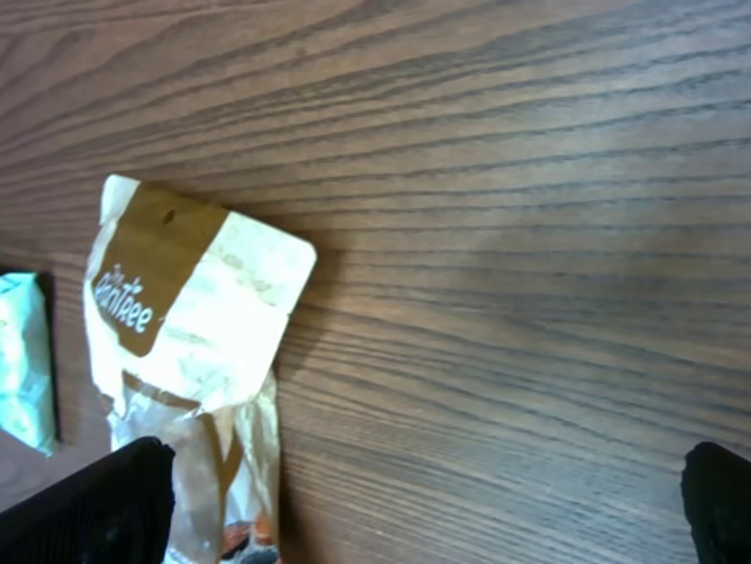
To be in line with the snack bag near (x=197, y=273), the fingertips should slide 9.6 cm to the left.
Projected onto the approach axis, the distance from the fingertips to the snack bag near (x=197, y=273) comes to 10.9 cm.
